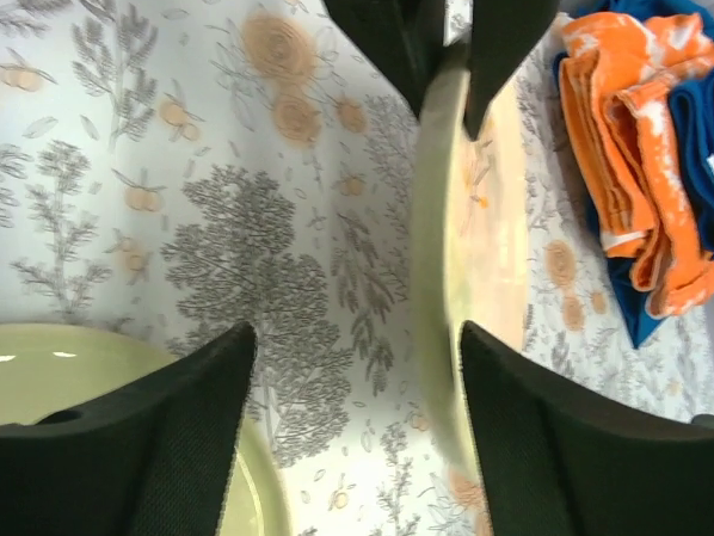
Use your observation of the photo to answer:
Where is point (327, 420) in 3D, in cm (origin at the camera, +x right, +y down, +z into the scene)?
(-1.5, 8.1, 24.7)

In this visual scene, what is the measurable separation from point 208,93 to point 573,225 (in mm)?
306

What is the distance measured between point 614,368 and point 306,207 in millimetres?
302

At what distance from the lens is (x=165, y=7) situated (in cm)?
23.9

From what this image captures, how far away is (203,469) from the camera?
10.0 cm

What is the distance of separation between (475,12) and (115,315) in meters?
0.181

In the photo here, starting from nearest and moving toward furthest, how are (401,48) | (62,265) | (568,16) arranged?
(401,48), (62,265), (568,16)

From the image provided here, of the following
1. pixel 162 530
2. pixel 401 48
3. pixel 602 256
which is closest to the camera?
pixel 162 530

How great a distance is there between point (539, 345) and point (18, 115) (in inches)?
13.31

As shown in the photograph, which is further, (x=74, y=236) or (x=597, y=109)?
(x=597, y=109)

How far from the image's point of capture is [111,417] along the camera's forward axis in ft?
0.243

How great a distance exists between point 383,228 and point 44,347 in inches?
7.21

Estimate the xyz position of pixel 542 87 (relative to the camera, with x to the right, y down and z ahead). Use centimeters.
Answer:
(16.2, -15.7, 40.7)

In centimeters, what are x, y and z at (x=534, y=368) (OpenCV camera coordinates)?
(3.9, 2.2, 10.1)

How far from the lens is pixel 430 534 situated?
26.9 cm

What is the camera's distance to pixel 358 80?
11.74 inches

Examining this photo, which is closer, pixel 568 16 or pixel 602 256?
pixel 602 256

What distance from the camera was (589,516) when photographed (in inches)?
2.51

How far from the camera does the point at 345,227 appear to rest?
10.78 inches

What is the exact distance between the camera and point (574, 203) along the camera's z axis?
40.1cm

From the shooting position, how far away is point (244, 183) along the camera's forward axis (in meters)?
0.246

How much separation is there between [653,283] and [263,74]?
333mm

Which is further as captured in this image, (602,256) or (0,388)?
(602,256)
